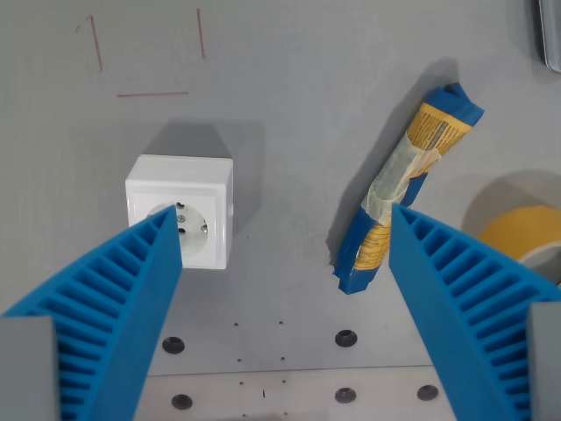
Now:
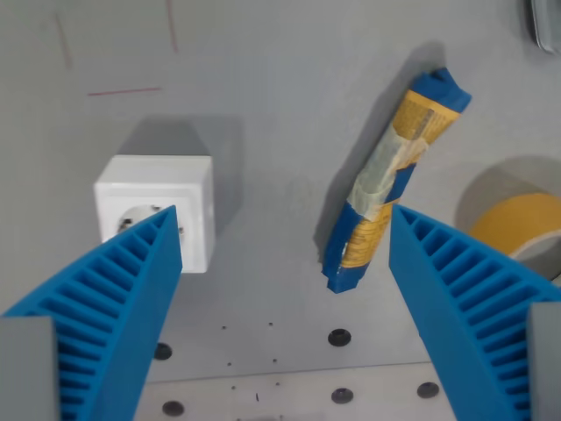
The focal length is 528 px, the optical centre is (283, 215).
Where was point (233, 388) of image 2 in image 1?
[241, 383]
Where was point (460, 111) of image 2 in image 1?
[472, 125]
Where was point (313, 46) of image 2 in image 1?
[335, 58]
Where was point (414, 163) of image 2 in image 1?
[426, 172]
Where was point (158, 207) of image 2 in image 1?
[182, 205]
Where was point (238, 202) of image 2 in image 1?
[256, 203]
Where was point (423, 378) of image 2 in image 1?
[424, 381]
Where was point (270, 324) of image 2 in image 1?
[280, 322]
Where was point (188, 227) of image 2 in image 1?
[212, 225]
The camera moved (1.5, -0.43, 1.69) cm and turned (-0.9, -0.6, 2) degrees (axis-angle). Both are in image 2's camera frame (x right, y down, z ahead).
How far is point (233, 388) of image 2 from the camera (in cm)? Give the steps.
In image 1: (241, 383)
Lens distortion: small
Corrected for the turn = (241, 383) rotated by (0.9, 0.6, -2) degrees = (252, 375)
Parallax in x = 252 - 233 = 19 px
Pixels from centre = 252 - 283 = -31 px
Depth = (focal length * move right - pixels from centre * move ahead) / parallax = (528 * 1.5 - (-31) * 1.69) / 19 = (792 - (-52.39)) / 19 = 844.39 / 19 = 44.4 cm
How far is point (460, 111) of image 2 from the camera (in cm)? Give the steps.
In image 1: (472, 125)
Lens distortion: small
Corrected for the turn = (472, 125) rotated by (0.9, 0.6, -2) degrees = (475, 109)
Parallax in x = 475 - 460 = 15 px
Pixels from centre = 475 - 283 = 192 px
Depth = (focal length * move right - pixels from centre * move ahead) / parallax = (528 * 1.5 - 192 * 1.69) / 15 = (792 - 324.48) / 15 = 467.52 / 15 = 31.2 cm
